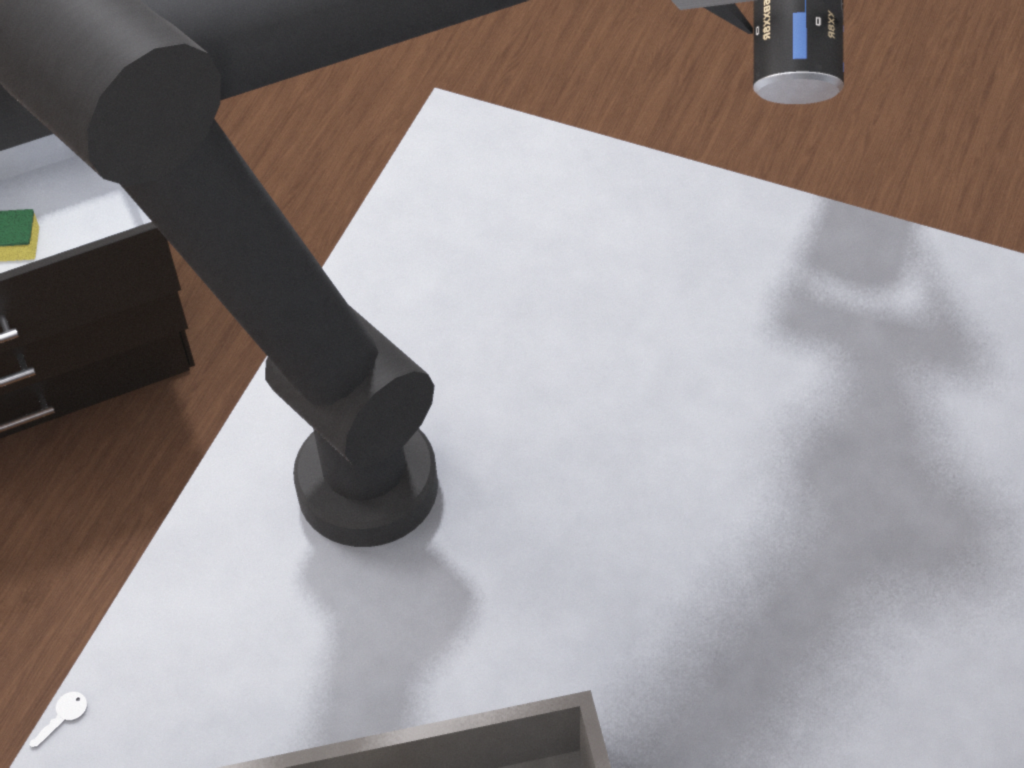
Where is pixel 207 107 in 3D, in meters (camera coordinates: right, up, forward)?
(-0.165, 0.150, 0.985)

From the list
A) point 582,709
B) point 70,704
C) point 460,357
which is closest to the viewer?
point 582,709

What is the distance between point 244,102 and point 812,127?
921 millimetres

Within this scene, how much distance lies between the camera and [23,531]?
248.9 centimetres

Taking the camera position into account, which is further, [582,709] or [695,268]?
[695,268]

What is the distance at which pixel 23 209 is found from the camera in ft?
7.39

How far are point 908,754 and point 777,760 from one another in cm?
9.5

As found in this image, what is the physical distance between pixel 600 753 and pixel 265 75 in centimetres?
51.9

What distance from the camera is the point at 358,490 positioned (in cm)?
140.5

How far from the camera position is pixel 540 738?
129.0cm

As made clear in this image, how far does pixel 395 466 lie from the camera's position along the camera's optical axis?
4.605 feet

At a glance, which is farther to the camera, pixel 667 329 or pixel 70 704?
pixel 667 329

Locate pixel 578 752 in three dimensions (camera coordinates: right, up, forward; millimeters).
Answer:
(48, -268, 1319)

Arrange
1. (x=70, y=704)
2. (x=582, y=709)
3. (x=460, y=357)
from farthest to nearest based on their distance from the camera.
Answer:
1. (x=460, y=357)
2. (x=70, y=704)
3. (x=582, y=709)

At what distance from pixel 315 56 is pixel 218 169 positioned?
0.09m

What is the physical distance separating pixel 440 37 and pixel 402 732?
196.9 centimetres

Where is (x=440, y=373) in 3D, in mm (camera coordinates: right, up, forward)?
(-60, 9, 1531)

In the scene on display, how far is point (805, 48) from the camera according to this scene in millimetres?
1469

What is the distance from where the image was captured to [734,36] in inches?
118.94

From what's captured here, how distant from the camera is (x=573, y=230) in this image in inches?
63.79

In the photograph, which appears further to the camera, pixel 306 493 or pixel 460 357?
pixel 460 357

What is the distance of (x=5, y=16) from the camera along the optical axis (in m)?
0.96

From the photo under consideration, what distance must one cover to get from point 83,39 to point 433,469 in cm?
57.7
